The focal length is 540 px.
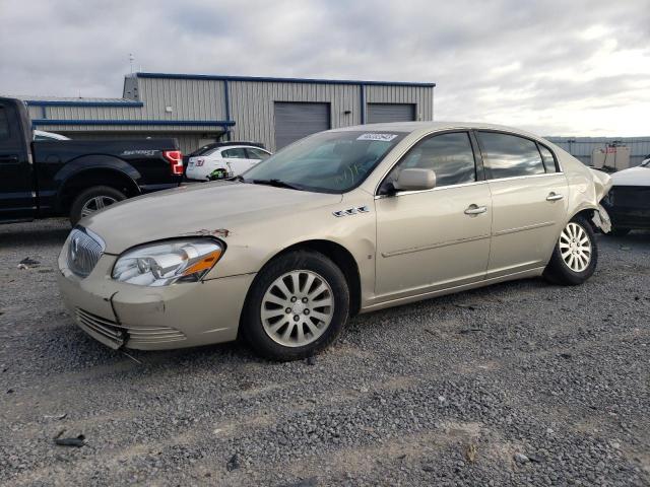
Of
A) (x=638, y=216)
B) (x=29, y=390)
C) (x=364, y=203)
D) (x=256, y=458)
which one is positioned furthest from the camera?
(x=638, y=216)

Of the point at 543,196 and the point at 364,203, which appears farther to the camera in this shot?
the point at 543,196

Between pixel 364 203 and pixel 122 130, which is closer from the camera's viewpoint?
pixel 364 203

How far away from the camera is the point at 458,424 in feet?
8.72

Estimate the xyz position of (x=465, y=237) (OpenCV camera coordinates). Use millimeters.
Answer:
(1067, -42, 4102)

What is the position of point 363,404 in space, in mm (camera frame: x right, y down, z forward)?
(201, 850, 2854)

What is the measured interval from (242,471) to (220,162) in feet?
43.5

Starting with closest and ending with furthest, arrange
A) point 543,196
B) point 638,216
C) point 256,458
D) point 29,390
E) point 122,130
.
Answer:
point 256,458 → point 29,390 → point 543,196 → point 638,216 → point 122,130

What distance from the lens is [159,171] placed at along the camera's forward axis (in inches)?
308

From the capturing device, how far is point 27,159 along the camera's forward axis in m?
7.02

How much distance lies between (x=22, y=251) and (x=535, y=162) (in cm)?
645

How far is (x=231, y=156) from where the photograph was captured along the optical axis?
49.9ft

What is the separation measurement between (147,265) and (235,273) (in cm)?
48

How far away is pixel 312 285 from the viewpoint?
3.41 m

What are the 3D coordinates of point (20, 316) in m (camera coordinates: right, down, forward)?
(-2.40, 0.57, 4.26)

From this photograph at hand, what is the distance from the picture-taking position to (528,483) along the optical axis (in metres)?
2.21

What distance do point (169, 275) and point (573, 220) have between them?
385 cm

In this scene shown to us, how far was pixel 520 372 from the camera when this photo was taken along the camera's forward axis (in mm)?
3248

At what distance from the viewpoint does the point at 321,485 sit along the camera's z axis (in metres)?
2.19

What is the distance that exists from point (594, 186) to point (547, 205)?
865mm

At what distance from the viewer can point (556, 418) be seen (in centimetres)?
271

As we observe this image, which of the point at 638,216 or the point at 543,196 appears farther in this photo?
the point at 638,216

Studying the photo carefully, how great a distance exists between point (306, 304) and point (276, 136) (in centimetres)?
2213
